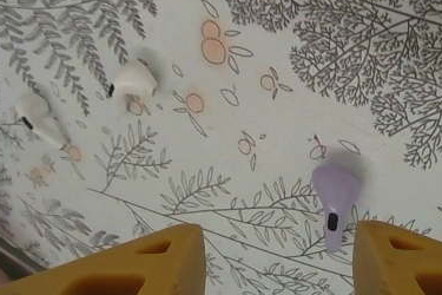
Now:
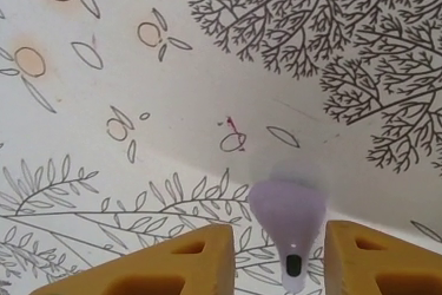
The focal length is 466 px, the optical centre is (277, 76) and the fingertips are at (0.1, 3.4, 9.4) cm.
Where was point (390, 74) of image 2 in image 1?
[412, 101]
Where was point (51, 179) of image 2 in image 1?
[199, 185]
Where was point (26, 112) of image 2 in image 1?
[188, 137]
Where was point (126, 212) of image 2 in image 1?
[247, 208]
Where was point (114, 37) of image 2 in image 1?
[247, 85]
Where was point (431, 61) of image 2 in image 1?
[436, 92]
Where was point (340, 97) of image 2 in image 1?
[383, 118]
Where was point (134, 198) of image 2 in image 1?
[253, 197]
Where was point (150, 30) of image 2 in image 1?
[268, 80]
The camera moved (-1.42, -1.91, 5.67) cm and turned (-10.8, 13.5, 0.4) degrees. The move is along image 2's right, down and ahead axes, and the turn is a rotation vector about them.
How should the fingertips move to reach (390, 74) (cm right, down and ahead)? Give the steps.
Match in image 1: (412, 101)
Lens distortion: small
Without the rotation = (412, 101) rotated by (10.8, -13.5, -0.4) degrees = (299, 13)
Shift in x = 299 - 390 = -91 px
Pixels from centre = 299 - 277 = 22 px
Depth = (focal length * move right - pixels from centre * move ahead) / shift = (466 * (-1.42) - 22 * 5.67) / (-91) = (-661.72 - 124.74) / (-91) = -786.46 / (-91) = 8.6 cm
Right of the camera = (x - centre x) * depth / focal length = (390 - 277) * 8.6 / 466 = 2.1 cm
Down from the camera = (y - centre y) * depth / focal length = (74 - 76) * 8.6 / 466 = 0.0 cm
From the fingertips = (right, down, depth) - fingertips = (2.1, 0.0, 8.6) - (0.1, 3.4, 9.4) = (2.0, -3.4, -0.8) cm
Between the fingers? no
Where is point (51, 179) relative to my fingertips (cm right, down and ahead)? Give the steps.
Match in image 1: (199, 185)
Lens distortion: small
Without the rotation = (199, 185) rotated by (10.8, -13.5, -0.4) degrees = (83, 100)
Shift in y = 100 - 179 = -79 px
Pixels from centre = 100 - 76 = 24 px
Depth = (focal length * move down - pixels from centre * move ahead) / shift = (466 * (-1.91) - 24 * 5.67) / (-79) = (-890.06 - 136.08) / (-79) = -1026.14 / (-79) = 13.0 cm
Right of the camera = (x - centre x) * depth / focal length = (51 - 277) * 13.0 / 466 = -6.3 cm
Down from the camera = (y - centre y) * depth / focal length = (179 - 76) * 13.0 / 466 = 2.9 cm
From the fingertips = (right, down, depth) - fingertips = (-6.3, 2.9, 13.0) - (0.1, 3.4, 9.4) = (-6.4, -0.5, 3.6) cm
Between the fingers? no
